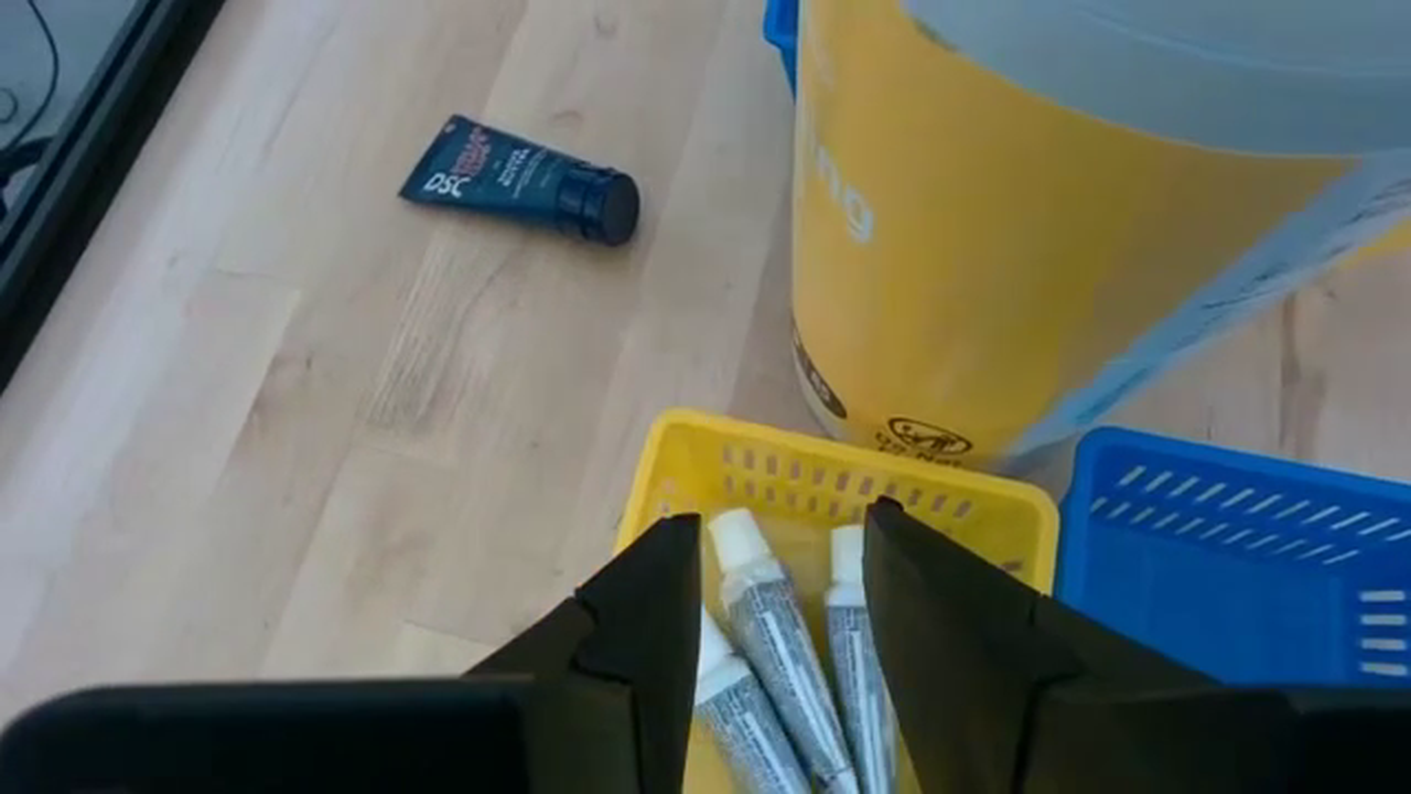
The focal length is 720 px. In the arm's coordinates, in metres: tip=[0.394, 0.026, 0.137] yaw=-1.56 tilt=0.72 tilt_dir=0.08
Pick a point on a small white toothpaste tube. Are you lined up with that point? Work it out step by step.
Small white toothpaste tube: pixel (757, 587)
Going straight down, the gripper lands at: (771, 604)
Offset right in the image ≈ -0.004 m
Offset up in the image ≈ 0.005 m
Image right, in the arm's axes = (cos(yaw), sin(yaw)) = (cos(-1.56), sin(-1.56)) = (0.011, -1.000)
Image up, in the arm's axes = (-sin(yaw), cos(yaw)) = (1.000, 0.011)
Move = offset right × image right + offset up × image up = -0.004 × (0.011, -1.000) + 0.005 × (1.000, 0.011) = (0.005, 0.004) m
Goal = tip + move = (0.394, 0.026) + (0.005, 0.004) = (0.399, 0.030) m
Distance to move = √(0.005² + 0.004²) = 0.006 m
Lined up (within 0.02 m)? 0.006 < 0.02, so yes
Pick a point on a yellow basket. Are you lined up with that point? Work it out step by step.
Yellow basket: pixel (722, 464)
Going straight down, the gripper lands at: (771, 604)
Offset right in the image ≈ -0.014 m
Offset up in the image ≈ 0.040 m
Image right, in the arm's axes = (cos(yaw), sin(yaw)) = (cos(-1.56), sin(-1.56)) = (0.011, -1.000)
Image up, in the arm's axes = (-sin(yaw), cos(yaw)) = (1.000, 0.011)
Move = offset right × image right + offset up × image up = -0.014 × (0.011, -1.000) + 0.040 × (1.000, 0.011) = (0.040, 0.014) m
Goal = tip + move = (0.394, 0.026) + (0.040, 0.014) = (0.434, 0.040) m
Distance to move = √(0.040² + 0.014²) = 0.042 m
Lined up (within 0.02 m)? 0.042 ≥ 0.02, so no
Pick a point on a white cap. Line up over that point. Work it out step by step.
White cap: pixel (741, 548)
Going straight down, the gripper lands at: (771, 604)
Offset right in the image ≈ -0.009 m
Offset up in the image ≈ 0.017 m
Image right, in the arm's axes = (cos(yaw), sin(yaw)) = (cos(-1.56), sin(-1.56)) = (0.011, -1.000)
Image up, in the arm's axes = (-sin(yaw), cos(yaw)) = (1.000, 0.011)
Move = offset right × image right + offset up × image up = -0.009 × (0.011, -1.000) + 0.017 × (1.000, 0.011) = (0.017, 0.009) m
Goal = tip + move = (0.394, 0.026) + (0.017, 0.009) = (0.411, 0.035) m
Distance to move = √(0.017² + 0.009²) = 0.019 m
Already lined up (within 0.02 m)? 0.019 < 0.02, so yes
